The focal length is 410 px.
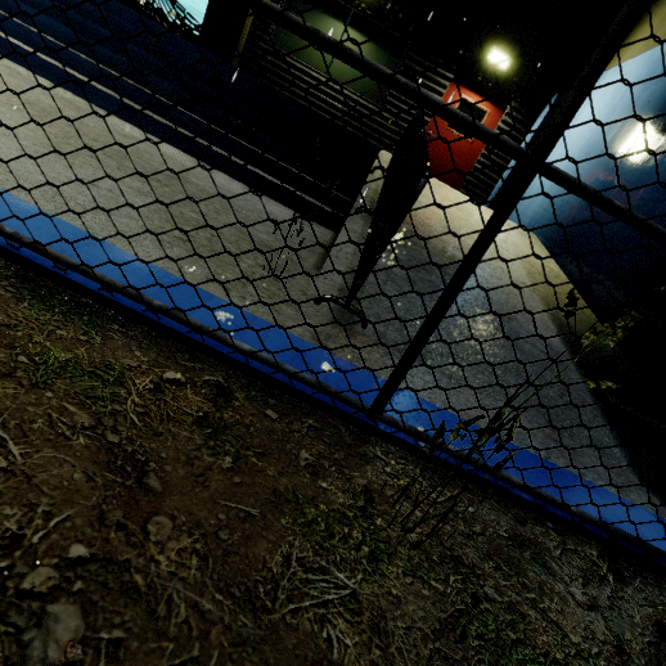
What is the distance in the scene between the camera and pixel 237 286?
7.48 ft

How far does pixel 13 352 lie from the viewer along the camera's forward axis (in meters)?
1.12

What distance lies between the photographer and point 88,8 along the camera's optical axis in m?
7.32

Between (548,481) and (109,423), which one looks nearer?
(109,423)

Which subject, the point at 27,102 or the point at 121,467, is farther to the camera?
the point at 27,102

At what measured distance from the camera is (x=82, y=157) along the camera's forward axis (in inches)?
123

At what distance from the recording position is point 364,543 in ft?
3.64

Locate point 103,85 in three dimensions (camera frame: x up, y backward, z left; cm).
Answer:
(369, -632, 344)

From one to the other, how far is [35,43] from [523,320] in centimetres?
777

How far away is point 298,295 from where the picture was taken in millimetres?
2677

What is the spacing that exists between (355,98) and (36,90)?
7.43 m

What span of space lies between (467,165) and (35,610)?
11791mm

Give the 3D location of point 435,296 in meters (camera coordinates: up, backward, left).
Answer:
(0.31, -3.59, -0.88)

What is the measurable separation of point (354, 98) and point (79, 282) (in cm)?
1049

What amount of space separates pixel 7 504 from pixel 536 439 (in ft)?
8.15

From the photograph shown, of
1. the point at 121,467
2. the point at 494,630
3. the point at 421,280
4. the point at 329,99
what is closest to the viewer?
the point at 121,467

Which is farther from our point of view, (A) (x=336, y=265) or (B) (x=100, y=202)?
(A) (x=336, y=265)

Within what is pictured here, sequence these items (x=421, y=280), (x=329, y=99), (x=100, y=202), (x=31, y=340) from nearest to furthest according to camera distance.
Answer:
(x=31, y=340), (x=100, y=202), (x=421, y=280), (x=329, y=99)

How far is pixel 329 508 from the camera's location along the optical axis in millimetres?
1165

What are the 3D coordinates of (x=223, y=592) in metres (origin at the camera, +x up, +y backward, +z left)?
(-0.53, -0.81, 0.22)

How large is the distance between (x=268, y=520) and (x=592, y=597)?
1.20m

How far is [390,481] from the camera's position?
142 cm

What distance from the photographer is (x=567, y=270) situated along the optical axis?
6714 millimetres
